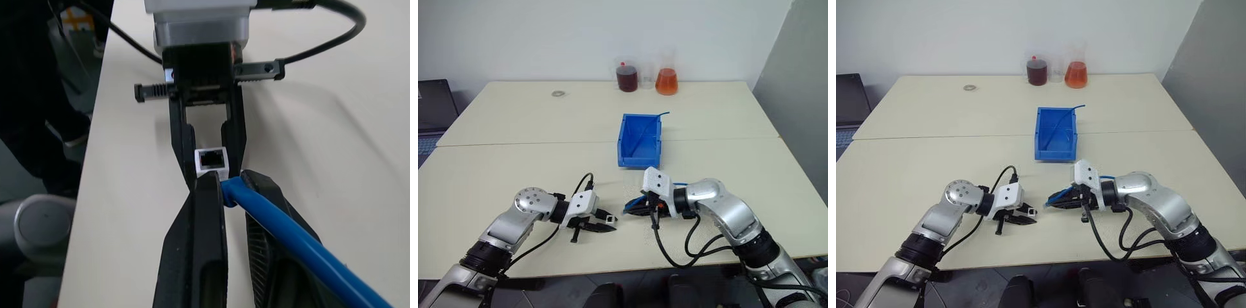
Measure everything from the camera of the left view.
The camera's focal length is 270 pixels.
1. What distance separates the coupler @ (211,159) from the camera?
Around 17.3 cm.
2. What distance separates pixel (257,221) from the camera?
Around 6.8 cm.
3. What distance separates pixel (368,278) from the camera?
Around 14.9 cm.
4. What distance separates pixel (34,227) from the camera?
Around 29.4 cm.
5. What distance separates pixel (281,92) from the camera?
Around 24.7 cm.
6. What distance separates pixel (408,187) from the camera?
Around 17.9 cm.
